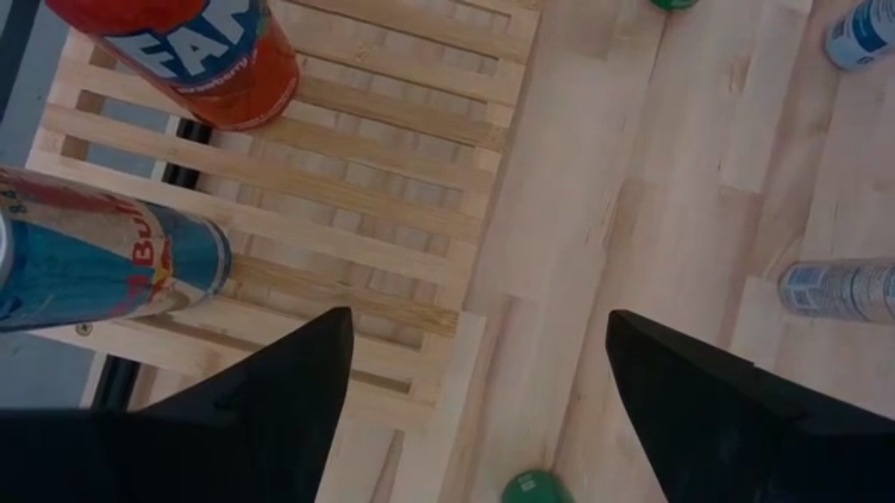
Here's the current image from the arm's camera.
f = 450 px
Determine if the end effector, advanced 2.6 cm along its pointing direction, would still be short of the blue Red Bull can at (109, 257).
yes
Teleop check: in the wrist view, should I jog up or down to line up with the blue Red Bull can at (109, 257), and how far, in centimetres?
Move 0.3 cm up.
Where does the blue Red Bull can at (109, 257) sit, left or right, with respect to the gripper?
For the blue Red Bull can at (109, 257), it's left.
